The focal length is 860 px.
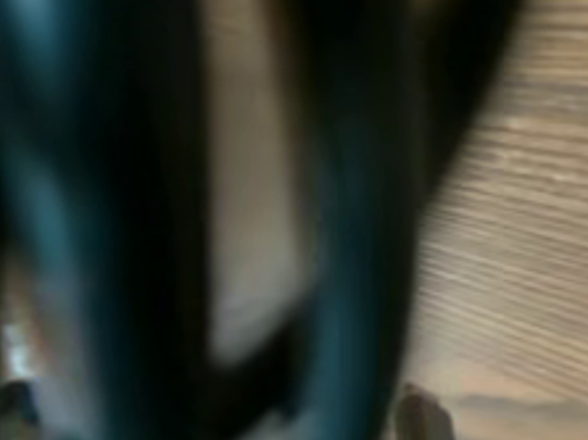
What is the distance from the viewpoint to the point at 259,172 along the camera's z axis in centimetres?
34.8

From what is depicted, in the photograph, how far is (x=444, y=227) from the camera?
0.863 feet

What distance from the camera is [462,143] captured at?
244 mm

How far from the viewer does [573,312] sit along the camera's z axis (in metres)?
0.222

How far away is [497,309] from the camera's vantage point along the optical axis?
25.1 cm

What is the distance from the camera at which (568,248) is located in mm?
217

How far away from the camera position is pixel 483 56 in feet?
0.743

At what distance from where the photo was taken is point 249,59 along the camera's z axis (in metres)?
0.335

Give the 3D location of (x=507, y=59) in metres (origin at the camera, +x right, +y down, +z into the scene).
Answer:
(0.055, -0.042, 0.219)

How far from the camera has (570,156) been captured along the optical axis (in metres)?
0.208
